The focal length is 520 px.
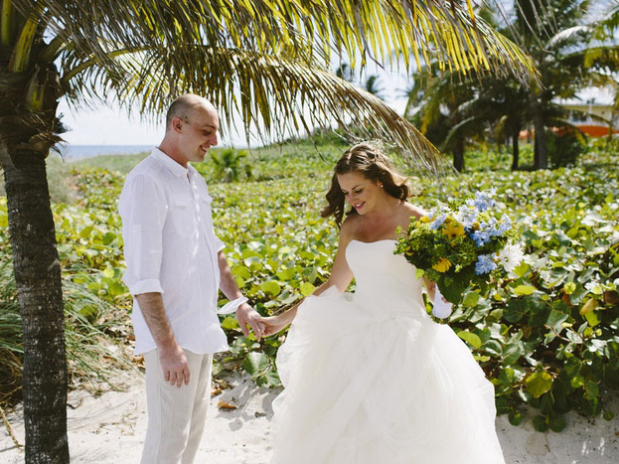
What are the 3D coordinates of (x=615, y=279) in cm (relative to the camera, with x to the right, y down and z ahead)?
(213, 33, 362)

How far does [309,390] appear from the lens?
2477 millimetres

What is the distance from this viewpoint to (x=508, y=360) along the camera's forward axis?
3325mm

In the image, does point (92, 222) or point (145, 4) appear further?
point (92, 222)

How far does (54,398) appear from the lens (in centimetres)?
258

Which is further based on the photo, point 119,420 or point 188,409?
point 119,420

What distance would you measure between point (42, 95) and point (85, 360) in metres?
2.21

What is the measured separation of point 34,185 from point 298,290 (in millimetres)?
2380

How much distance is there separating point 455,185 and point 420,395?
7.90 m

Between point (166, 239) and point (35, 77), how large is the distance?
3.40ft

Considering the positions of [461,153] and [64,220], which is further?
[461,153]

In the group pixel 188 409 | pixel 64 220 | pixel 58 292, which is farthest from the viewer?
pixel 64 220

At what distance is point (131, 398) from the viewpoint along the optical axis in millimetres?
3810

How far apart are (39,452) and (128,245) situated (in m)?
1.33

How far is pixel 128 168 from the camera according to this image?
2298cm

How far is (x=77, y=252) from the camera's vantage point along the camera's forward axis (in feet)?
17.7

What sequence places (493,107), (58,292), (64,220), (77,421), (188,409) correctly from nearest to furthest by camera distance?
(188,409) < (58,292) < (77,421) < (64,220) < (493,107)

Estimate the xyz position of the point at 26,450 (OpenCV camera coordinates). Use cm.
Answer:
(-144, 111, 260)

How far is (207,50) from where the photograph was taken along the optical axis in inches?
104

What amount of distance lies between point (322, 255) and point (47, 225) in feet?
8.59

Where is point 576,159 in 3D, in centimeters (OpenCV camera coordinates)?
(1163, -316, 2259)

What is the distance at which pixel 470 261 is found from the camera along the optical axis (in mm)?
2122

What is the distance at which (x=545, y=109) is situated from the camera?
73.5ft
